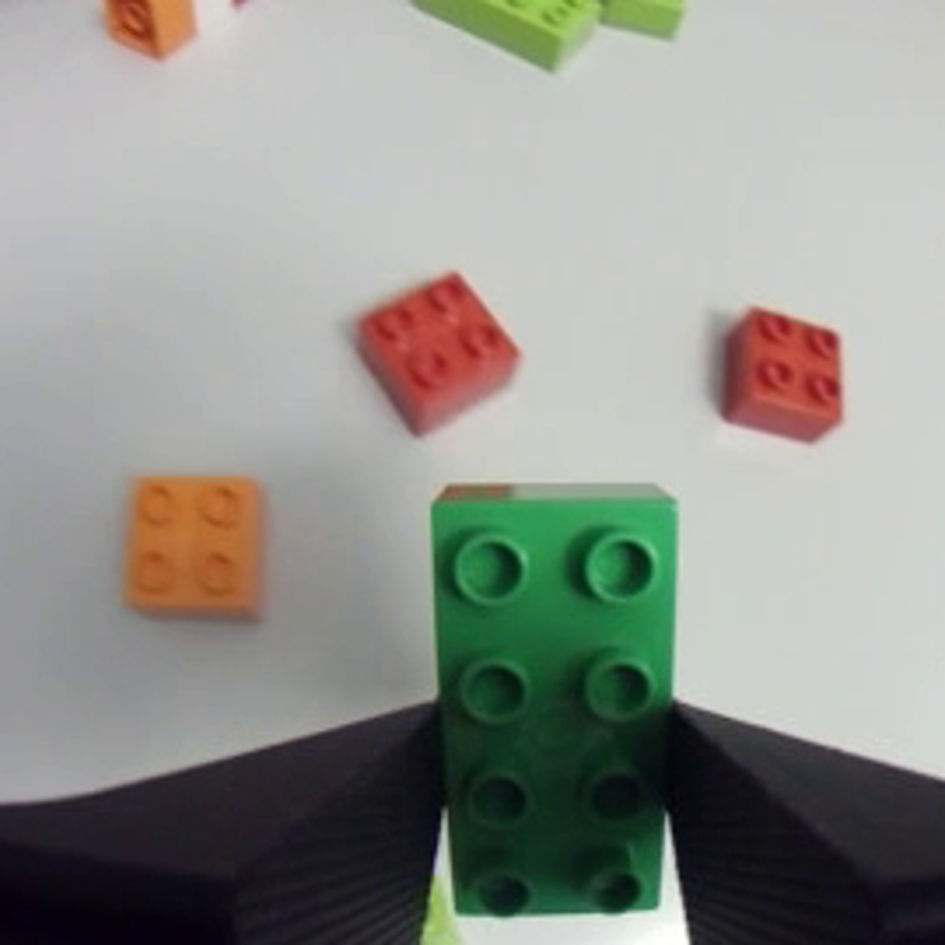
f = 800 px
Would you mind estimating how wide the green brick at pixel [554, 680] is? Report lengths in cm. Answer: 3.0
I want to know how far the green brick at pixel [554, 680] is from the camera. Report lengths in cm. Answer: 10.1
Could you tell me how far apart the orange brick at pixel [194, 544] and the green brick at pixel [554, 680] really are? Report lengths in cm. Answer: 11.0
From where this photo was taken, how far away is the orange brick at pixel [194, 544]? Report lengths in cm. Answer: 17.0
